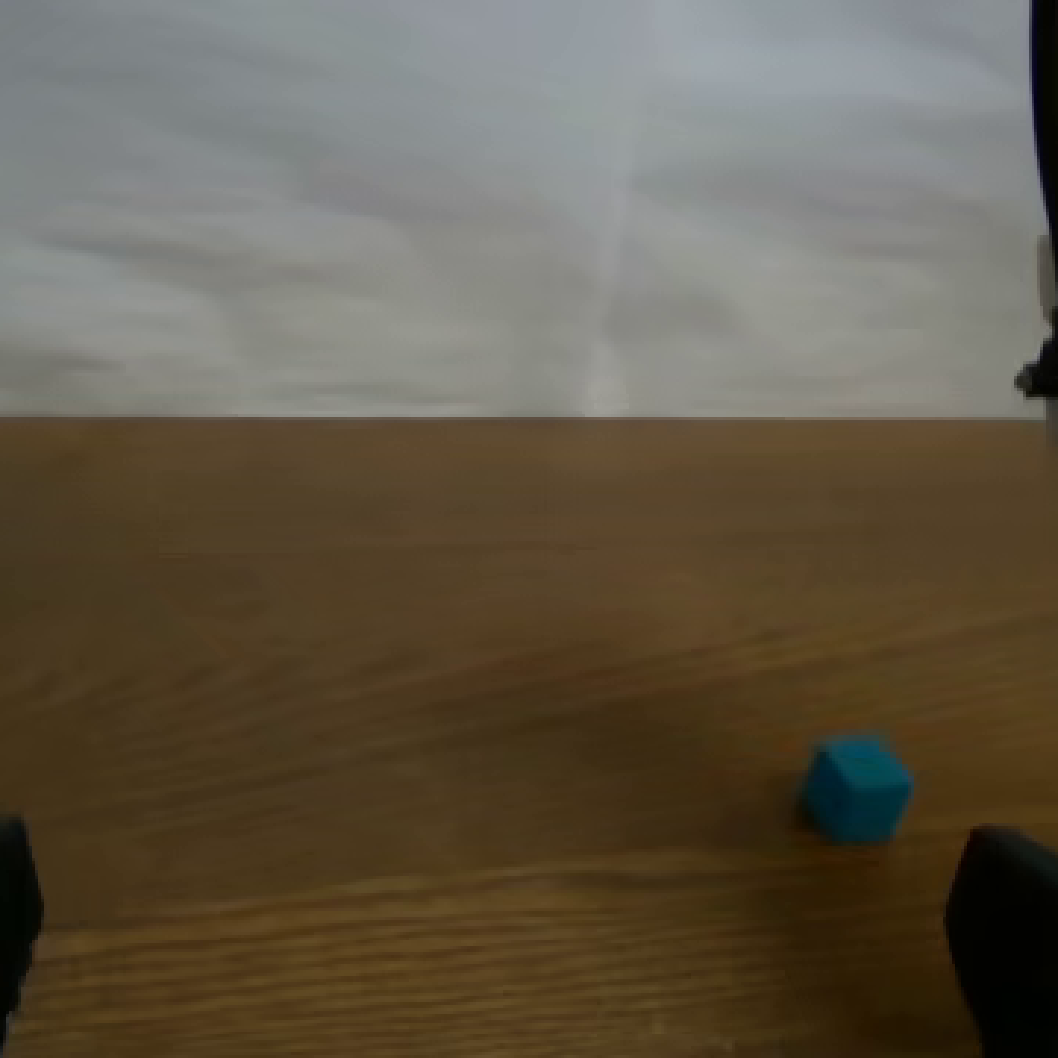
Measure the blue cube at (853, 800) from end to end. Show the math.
Real size ≈ 4.0 cm
Edge pixels: (839, 838), (877, 739)
Size in the image = √((877 − 839)² + (838 − 739)²) = 106 px
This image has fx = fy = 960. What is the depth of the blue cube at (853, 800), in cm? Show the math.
Depth = focal length × real size ÷ size in the image = 960 × 4.0 ÷ 106 = 36.2 cm
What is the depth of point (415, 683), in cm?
40.7
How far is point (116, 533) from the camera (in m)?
0.486
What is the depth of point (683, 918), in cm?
31.3
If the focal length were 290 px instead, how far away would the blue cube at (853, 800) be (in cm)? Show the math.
Depth = focal length × real size ÷ size in the image = 290 × 4.0 ÷ 106 = 10.9 cm
